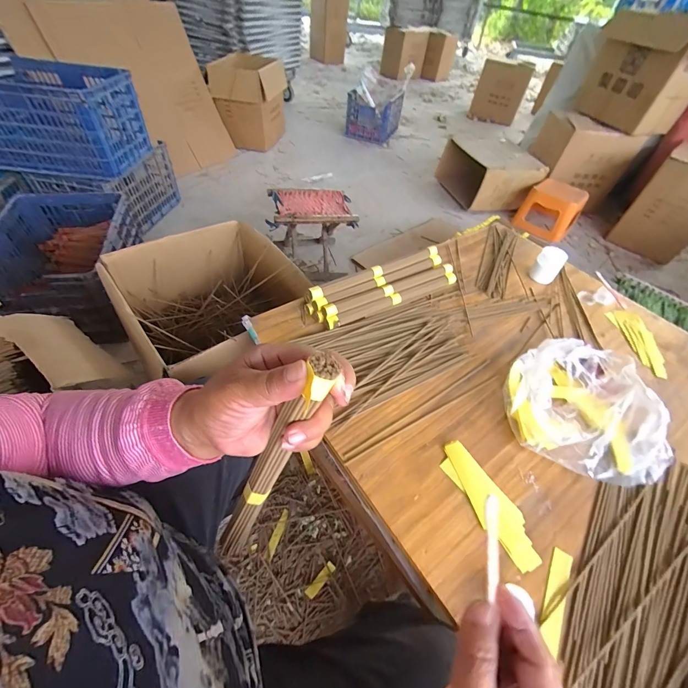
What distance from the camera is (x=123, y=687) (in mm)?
171

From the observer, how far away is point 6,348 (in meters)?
0.656

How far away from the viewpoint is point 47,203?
1148 mm

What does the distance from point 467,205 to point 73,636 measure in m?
2.086

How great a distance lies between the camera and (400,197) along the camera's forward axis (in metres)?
1.901

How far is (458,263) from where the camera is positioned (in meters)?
0.774

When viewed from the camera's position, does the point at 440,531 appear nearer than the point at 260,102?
Yes

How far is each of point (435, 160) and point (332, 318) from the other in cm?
203.3

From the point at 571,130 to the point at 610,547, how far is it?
1.937 metres

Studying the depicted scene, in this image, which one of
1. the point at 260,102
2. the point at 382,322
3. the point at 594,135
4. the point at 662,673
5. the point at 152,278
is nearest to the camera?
the point at 662,673

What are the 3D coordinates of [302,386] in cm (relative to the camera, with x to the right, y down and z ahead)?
(-2.5, 2.5, 19.3)

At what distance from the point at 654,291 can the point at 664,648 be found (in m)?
1.159

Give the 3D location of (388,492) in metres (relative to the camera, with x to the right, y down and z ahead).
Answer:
(0.059, 0.198, 0.435)

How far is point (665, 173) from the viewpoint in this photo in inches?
57.27

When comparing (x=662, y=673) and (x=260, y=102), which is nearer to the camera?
(x=662, y=673)

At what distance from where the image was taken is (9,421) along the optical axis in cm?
24.5

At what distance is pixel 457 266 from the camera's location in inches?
30.15

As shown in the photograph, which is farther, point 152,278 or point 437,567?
point 152,278

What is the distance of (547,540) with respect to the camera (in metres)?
0.411

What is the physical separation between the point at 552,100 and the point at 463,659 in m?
2.569

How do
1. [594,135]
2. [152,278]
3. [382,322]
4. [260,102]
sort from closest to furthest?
[382,322] → [152,278] → [594,135] → [260,102]

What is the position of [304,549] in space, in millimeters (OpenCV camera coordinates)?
(-91, 469, 743)

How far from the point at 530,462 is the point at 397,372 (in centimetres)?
23.3
